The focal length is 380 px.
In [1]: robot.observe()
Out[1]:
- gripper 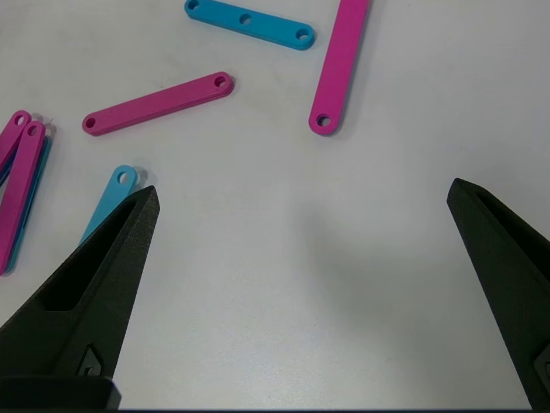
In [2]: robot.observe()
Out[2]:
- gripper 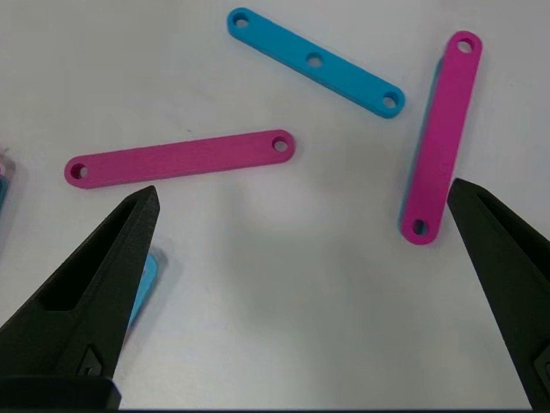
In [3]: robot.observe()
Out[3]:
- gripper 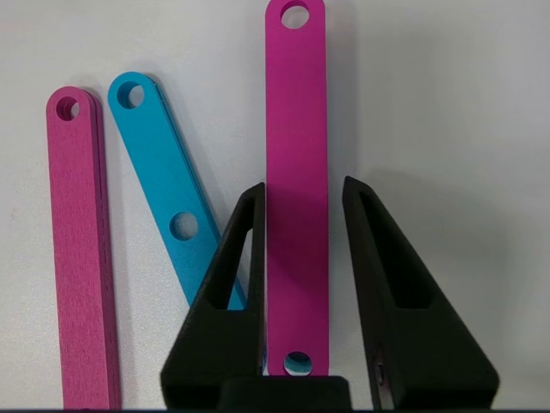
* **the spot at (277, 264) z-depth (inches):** 4.8
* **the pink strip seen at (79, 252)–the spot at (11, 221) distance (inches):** 1.4
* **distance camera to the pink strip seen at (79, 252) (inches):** 5.3
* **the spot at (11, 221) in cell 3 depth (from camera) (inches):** 5.7
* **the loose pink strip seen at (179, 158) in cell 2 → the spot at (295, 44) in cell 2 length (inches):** 3.8
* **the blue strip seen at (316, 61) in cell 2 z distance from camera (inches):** 8.9
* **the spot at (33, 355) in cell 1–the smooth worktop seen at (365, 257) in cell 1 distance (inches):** 7.7
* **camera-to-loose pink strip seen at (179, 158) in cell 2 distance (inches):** 8.3
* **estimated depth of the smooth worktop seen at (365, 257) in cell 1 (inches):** 9.2
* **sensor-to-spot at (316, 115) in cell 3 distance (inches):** 4.8
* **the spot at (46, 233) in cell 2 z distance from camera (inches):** 8.2
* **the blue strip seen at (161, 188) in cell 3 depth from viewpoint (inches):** 5.2
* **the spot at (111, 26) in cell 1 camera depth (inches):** 13.3
